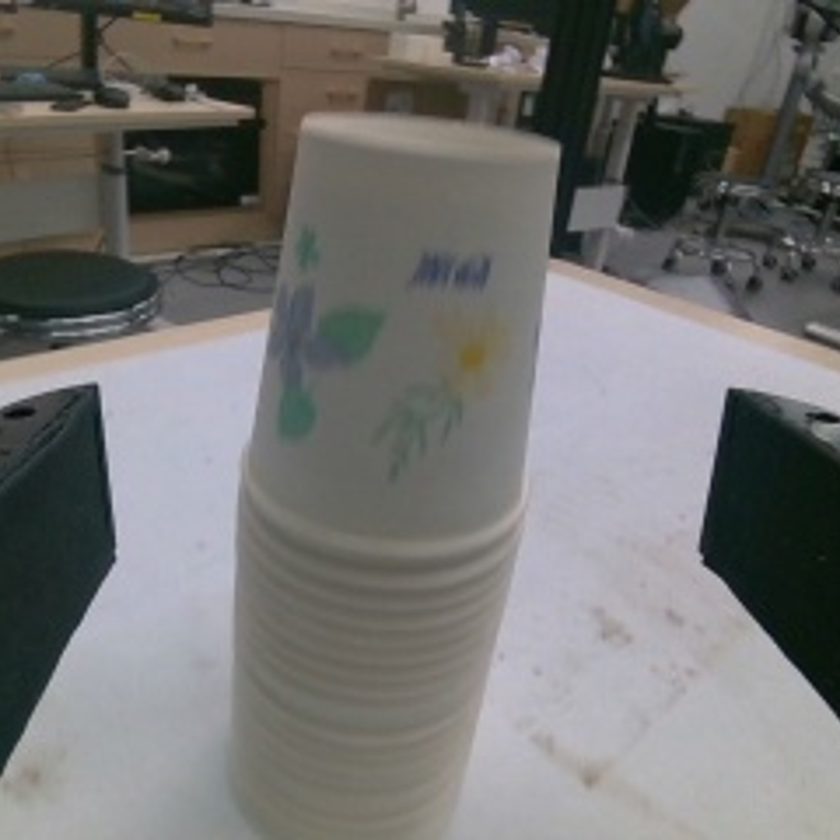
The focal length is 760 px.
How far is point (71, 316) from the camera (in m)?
1.12
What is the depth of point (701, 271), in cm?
306.5
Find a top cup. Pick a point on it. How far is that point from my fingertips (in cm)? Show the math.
Where the fingertips would meet: at (404, 469), depth ≈ 11.4 cm
Top cup: at (397, 369), depth ≈ 14.7 cm
Forward = object depth - fingertip depth = 14.7 - 11.4 = 3.3 cm
Right of the fingertips ≈ 0.2 cm
Down from the fingertips ≈ -1.7 cm
Distance = √(forward² + right² + down²) = √(3.3² + 0.2² + (-1.7)²) = 3.7 cm
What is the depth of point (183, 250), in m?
2.83
